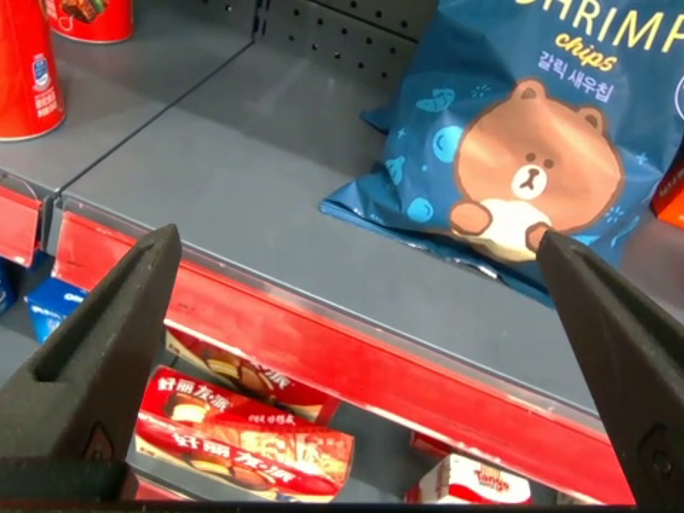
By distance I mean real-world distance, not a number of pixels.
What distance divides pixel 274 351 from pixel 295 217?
9.2 cm

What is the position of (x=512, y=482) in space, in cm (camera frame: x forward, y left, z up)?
(53.2, -19.1, -25.5)

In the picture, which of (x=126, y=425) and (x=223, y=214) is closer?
(x=126, y=425)

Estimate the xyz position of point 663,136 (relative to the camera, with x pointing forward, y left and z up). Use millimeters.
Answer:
(259, -175, 66)

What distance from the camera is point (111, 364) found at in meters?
0.082

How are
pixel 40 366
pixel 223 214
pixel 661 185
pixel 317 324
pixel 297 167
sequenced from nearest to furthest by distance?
pixel 40 366
pixel 317 324
pixel 223 214
pixel 297 167
pixel 661 185

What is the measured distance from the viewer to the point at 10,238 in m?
0.265

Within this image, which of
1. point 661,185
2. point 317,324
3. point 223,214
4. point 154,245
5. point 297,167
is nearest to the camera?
point 154,245

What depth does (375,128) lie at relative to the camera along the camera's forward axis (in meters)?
0.422

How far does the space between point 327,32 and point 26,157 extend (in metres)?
0.301

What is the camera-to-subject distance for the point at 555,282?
115mm

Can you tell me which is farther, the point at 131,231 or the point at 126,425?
the point at 131,231

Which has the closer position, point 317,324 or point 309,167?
point 317,324

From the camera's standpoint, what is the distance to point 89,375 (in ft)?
0.248

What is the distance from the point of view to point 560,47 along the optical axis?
0.261 metres

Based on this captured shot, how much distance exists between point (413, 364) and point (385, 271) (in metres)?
0.066

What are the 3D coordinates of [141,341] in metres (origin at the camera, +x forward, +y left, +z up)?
(0.096, 0.042, -0.018)

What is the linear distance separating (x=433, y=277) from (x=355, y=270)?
0.055 m

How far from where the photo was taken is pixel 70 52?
36.7 centimetres

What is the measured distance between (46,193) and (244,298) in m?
0.129

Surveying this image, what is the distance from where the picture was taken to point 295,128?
1.260 ft

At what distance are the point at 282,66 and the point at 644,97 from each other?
31.0 cm

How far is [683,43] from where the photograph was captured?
25.3 centimetres
